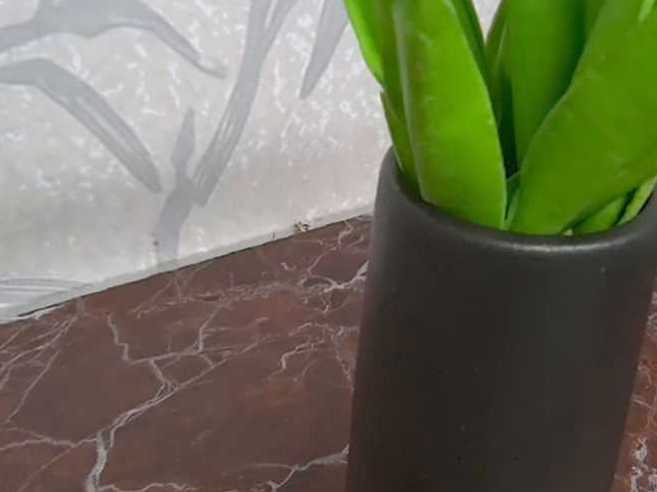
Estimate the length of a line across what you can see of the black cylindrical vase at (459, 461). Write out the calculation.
Physical size: about 7.8 cm
Opposite edges: (349, 446), (612, 482)
Size in the image = sqrt((612 - 349)^2 + (482 - 446)^2) = 265 px
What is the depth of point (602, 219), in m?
0.155
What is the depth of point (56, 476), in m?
0.364
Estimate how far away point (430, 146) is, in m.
0.140
